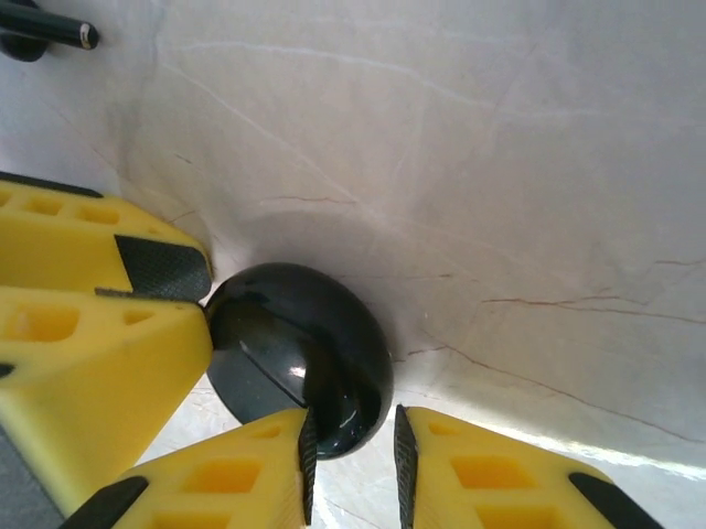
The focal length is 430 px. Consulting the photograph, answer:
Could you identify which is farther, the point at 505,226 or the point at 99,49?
the point at 99,49

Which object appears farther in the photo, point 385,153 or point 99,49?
point 99,49

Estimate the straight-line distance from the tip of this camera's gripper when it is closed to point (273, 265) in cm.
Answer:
4.0

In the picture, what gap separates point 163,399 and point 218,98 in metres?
0.064

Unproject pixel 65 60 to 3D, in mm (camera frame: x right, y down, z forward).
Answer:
(-72, -53, 110)

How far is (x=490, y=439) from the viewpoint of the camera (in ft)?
0.236

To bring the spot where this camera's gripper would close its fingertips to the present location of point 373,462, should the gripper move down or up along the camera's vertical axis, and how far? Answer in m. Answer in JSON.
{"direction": "down", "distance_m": 0.021}

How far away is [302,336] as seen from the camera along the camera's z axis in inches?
3.43

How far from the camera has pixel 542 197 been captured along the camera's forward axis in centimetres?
7.0

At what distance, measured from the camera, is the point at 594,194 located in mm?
66

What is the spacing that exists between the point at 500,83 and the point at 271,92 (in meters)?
0.043

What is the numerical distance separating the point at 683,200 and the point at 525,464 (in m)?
0.044

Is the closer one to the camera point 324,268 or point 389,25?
point 389,25

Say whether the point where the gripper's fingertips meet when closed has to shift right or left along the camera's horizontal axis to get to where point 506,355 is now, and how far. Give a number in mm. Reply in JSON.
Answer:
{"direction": "right", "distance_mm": 30}

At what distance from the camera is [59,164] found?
0.437 feet

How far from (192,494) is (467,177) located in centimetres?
6.4

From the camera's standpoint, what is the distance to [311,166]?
8.9cm

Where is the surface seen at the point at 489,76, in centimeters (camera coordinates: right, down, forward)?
(2.1, -2.9, 6.5)

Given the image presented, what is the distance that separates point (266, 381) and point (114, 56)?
84mm

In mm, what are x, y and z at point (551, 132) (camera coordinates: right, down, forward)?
(31, -20, 65)

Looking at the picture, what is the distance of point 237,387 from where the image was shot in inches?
3.98

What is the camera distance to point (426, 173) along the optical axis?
0.077m

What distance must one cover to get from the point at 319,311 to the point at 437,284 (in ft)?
0.080

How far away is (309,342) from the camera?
0.087 metres

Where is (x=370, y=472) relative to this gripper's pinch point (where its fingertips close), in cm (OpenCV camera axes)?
(0.5, 2.6, 3.4)
